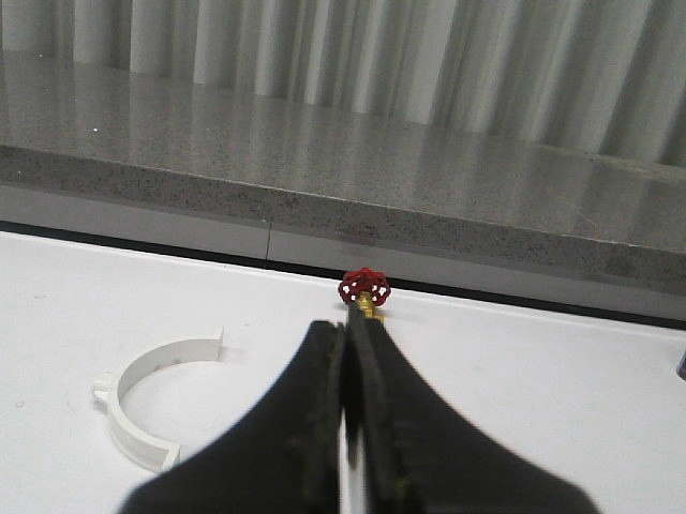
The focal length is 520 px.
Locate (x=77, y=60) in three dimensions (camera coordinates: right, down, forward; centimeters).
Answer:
(-53.7, -34.9, 106.9)

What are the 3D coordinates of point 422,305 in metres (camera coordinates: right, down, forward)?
(0.085, 0.078, 0.568)

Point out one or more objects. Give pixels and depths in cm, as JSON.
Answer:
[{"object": "brass valve", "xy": [364, 291], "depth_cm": 51.9}]

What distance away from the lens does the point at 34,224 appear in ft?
1.919

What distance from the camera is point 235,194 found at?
0.554 m

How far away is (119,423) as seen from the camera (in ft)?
1.078

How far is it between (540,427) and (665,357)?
22.2 cm

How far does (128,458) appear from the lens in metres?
0.329

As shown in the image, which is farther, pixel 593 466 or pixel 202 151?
pixel 202 151

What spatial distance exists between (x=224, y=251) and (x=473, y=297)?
0.290 m

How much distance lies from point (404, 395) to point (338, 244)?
506mm

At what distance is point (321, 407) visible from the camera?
0.082 m

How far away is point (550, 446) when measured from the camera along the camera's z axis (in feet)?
1.294

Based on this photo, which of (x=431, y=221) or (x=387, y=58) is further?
(x=387, y=58)

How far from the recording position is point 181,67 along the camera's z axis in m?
1.091

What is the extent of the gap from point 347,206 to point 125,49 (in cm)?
78.9

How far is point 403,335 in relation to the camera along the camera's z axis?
0.507m
